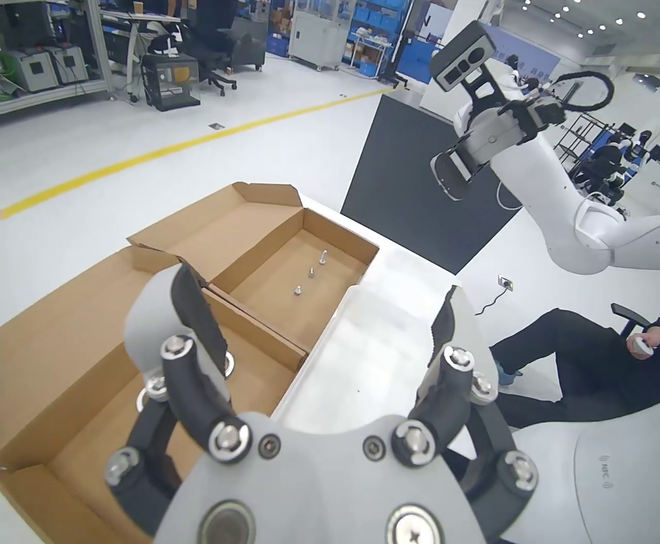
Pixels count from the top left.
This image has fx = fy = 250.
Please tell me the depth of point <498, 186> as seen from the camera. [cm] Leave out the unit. 98.4
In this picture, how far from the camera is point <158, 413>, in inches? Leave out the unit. 2.8
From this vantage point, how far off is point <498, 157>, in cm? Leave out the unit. 39.9
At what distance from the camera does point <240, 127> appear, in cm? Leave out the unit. 253.4
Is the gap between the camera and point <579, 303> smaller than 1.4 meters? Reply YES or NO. NO.
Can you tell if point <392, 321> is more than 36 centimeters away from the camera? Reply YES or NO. YES.
